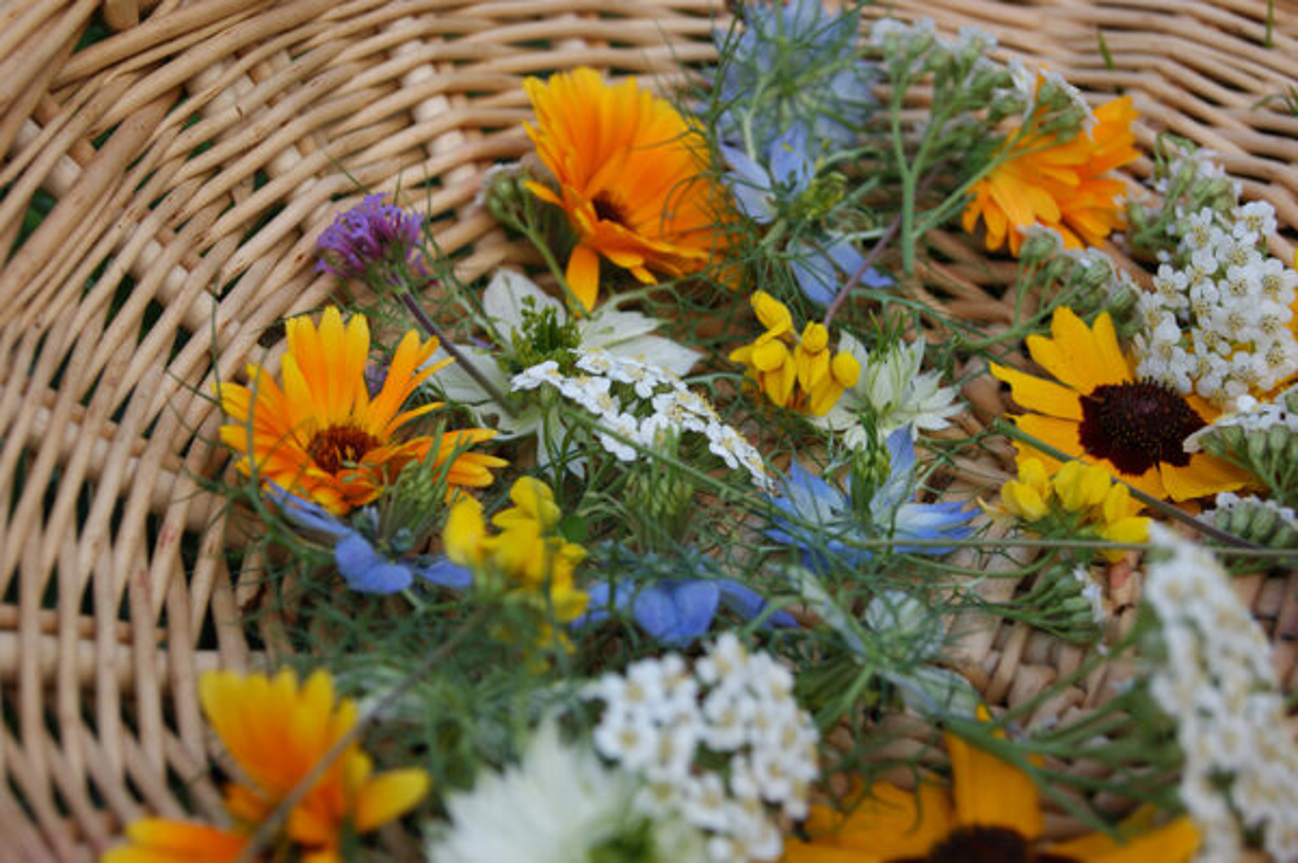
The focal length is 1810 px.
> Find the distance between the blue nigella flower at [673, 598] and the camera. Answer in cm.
Approximately 24.9 centimeters.
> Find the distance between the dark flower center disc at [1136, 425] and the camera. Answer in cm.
Approximately 29.0 centimeters.
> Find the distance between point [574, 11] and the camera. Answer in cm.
Approximately 33.2 centimeters.
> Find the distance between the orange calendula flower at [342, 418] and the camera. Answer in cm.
Approximately 27.0 centimeters.
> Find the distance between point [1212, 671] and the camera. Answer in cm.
Approximately 21.6 centimeters.
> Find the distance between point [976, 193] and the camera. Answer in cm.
Approximately 31.9 centimeters.
